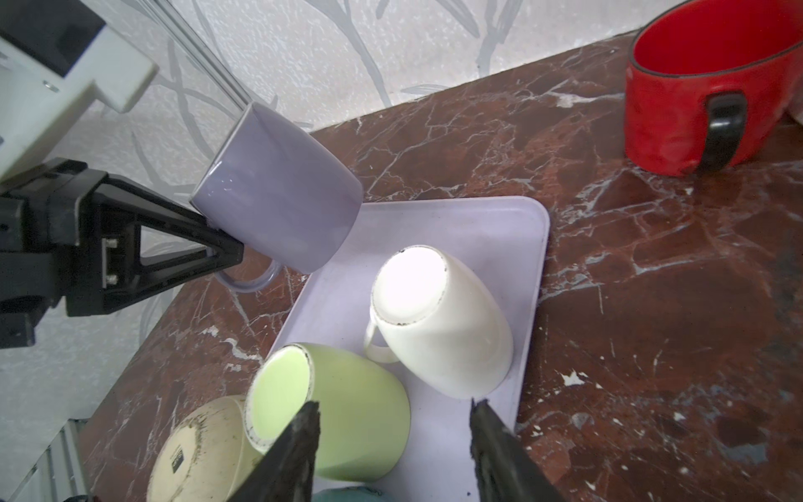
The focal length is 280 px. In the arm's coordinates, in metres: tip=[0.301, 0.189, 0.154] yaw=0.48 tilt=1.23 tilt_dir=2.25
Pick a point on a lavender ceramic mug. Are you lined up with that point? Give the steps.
Lavender ceramic mug: at (282, 192)
Spot straight below the gripper: (493, 461)
Offset right in the picture ≈ -0.058 m
Offset up in the picture ≈ 0.118 m
Picture right, in the arm's axes = (cos(yaw), sin(yaw)) = (cos(0.48), sin(0.48)) = (0.887, 0.462)
Picture up, in the arm's axes = (-sin(yaw), cos(yaw)) = (-0.462, 0.887)
Move = offset right × picture right + offset up × picture up = -0.058 × (0.887, 0.462) + 0.118 × (-0.462, 0.887) = (-0.106, 0.078) m
Goal = tip + move = (0.301, 0.189) + (-0.106, 0.078) = (0.195, 0.267) m
Distance to move = √((-0.106)² + 0.078²) = 0.132 m
Lined up (within 0.02 m)? 0.132 ≥ 0.02, so no
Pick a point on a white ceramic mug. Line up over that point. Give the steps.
White ceramic mug: at (438, 321)
Spot straight below the gripper: (493, 461)
Offset right in the picture ≈ 0.008 m, ignoring height (the point only appears left of the landing spot because of the viewpoint)
Offset up in the picture ≈ 0.050 m
Picture right, in the arm's axes = (cos(yaw), sin(yaw)) = (cos(0.48), sin(0.48)) = (0.887, 0.462)
Picture up, in the arm's axes = (-sin(yaw), cos(yaw)) = (-0.462, 0.887)
Move = offset right × picture right + offset up × picture up = 0.008 × (0.887, 0.462) + 0.050 × (-0.462, 0.887) = (-0.016, 0.048) m
Goal = tip + move = (0.301, 0.189) + (-0.016, 0.048) = (0.285, 0.237) m
Distance to move = √((-0.016)² + 0.048²) = 0.051 m
Lined up already (within 0.02 m)? 0.051 ≥ 0.02, so no
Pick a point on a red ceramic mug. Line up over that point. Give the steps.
Red ceramic mug: at (695, 99)
Spot straight below the gripper: (493, 461)
Offset right in the picture ≈ 0.183 m
Offset up in the picture ≈ 0.158 m
Picture right, in the arm's axes = (cos(yaw), sin(yaw)) = (cos(0.48), sin(0.48)) = (0.887, 0.462)
Picture up, in the arm's axes = (-sin(yaw), cos(yaw)) = (-0.462, 0.887)
Move = offset right × picture right + offset up × picture up = 0.183 × (0.887, 0.462) + 0.158 × (-0.462, 0.887) = (0.089, 0.225) m
Goal = tip + move = (0.301, 0.189) + (0.089, 0.225) = (0.390, 0.414) m
Distance to move = √(0.089² + 0.225²) = 0.242 m
Lined up already (within 0.02 m)? 0.242 ≥ 0.02, so no
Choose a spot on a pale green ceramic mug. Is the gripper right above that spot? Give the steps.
Pale green ceramic mug: at (343, 413)
Spot straight below the gripper: (493, 461)
Offset right in the picture ≈ -0.068 m
Offset up in the picture ≈ 0.021 m
Picture right, in the arm's axes = (cos(yaw), sin(yaw)) = (cos(0.48), sin(0.48)) = (0.887, 0.462)
Picture up, in the arm's axes = (-sin(yaw), cos(yaw)) = (-0.462, 0.887)
Move = offset right × picture right + offset up × picture up = -0.068 × (0.887, 0.462) + 0.021 × (-0.462, 0.887) = (-0.070, -0.013) m
Goal = tip + move = (0.301, 0.189) + (-0.070, -0.013) = (0.231, 0.176) m
Distance to move = √((-0.070)² + (-0.013)²) = 0.071 m
Lined up (within 0.02 m)? 0.071 ≥ 0.02, so no
